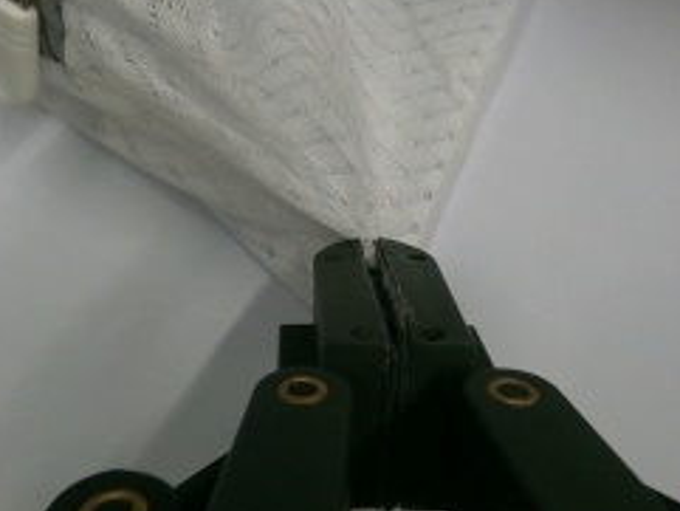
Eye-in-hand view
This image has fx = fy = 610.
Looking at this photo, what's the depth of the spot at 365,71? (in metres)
0.13 metres
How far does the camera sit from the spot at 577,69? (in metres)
0.15 metres
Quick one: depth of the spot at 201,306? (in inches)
5 inches
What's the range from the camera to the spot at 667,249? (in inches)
5 inches
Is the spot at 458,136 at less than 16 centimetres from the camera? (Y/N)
Y
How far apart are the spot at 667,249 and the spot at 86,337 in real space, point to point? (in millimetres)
120 millimetres
